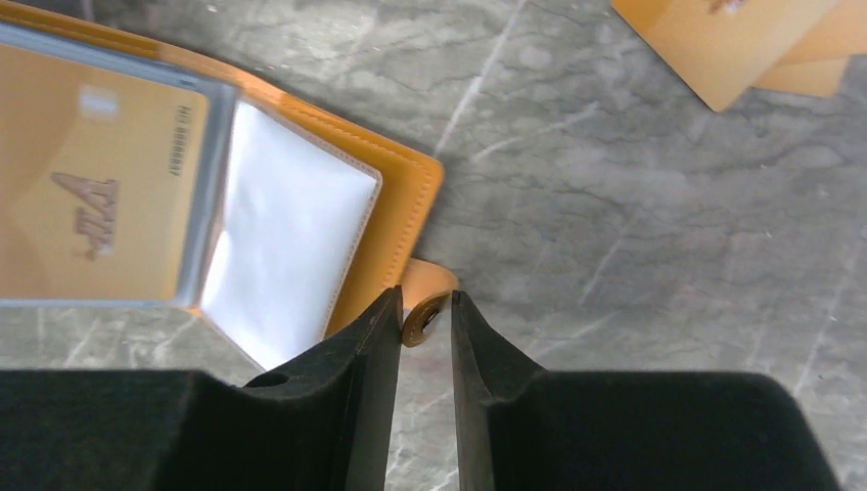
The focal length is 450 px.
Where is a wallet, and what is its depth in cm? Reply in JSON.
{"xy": [362, 181], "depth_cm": 13.1}
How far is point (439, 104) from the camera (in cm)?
15.4
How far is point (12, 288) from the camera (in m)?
0.14
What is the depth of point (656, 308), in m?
0.17
